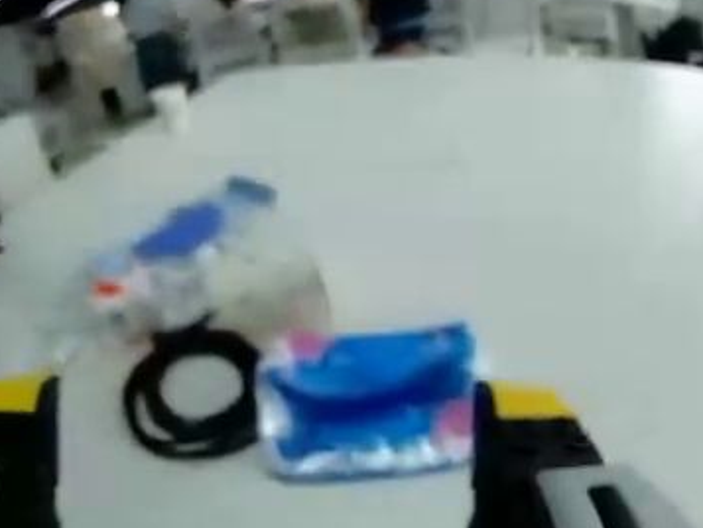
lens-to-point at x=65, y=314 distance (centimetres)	35.1
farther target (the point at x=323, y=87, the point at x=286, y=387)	point at x=323, y=87
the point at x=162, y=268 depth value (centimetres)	39.3
